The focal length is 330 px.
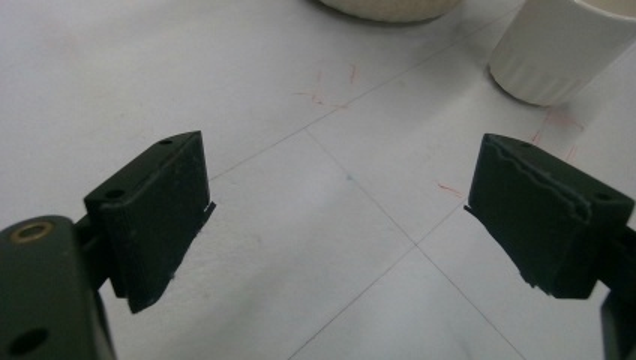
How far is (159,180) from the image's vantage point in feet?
0.247

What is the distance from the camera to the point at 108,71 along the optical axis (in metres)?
0.204

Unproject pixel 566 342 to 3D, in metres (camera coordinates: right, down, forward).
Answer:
(0.113, 0.074, 0.148)

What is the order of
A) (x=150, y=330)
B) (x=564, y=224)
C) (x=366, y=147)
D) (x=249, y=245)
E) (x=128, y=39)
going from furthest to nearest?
1. (x=128, y=39)
2. (x=366, y=147)
3. (x=249, y=245)
4. (x=150, y=330)
5. (x=564, y=224)

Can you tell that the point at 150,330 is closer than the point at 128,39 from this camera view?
Yes

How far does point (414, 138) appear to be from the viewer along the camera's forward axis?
20.3cm

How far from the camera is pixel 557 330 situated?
15.0cm

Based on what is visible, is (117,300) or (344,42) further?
(344,42)

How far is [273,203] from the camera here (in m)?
0.169

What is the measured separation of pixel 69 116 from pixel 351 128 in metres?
0.163

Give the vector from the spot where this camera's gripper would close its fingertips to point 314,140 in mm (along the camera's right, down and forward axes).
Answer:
(-7, -19, 86)

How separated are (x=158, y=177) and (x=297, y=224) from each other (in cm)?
9.6

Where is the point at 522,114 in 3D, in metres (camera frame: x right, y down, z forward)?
(0.141, -0.045, 0.223)

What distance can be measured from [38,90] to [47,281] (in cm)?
19.6

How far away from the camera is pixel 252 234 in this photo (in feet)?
0.522

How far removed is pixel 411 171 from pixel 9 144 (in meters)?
0.217

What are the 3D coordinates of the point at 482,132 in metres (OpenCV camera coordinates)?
(0.107, -0.031, 0.211)

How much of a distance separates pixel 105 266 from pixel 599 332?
0.664 feet

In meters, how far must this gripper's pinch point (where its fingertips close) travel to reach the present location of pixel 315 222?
0.064

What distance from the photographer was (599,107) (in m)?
0.234

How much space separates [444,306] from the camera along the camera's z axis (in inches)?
5.93

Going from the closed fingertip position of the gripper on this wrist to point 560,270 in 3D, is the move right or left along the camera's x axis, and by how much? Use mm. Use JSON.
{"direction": "right", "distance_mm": 47}

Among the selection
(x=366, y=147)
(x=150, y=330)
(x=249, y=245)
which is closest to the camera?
(x=150, y=330)

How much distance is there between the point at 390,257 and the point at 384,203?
0.030 metres

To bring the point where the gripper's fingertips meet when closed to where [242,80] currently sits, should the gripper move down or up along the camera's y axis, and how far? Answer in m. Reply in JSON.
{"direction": "up", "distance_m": 0.061}

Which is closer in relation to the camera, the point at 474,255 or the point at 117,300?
the point at 117,300

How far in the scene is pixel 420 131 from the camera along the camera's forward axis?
0.206 m
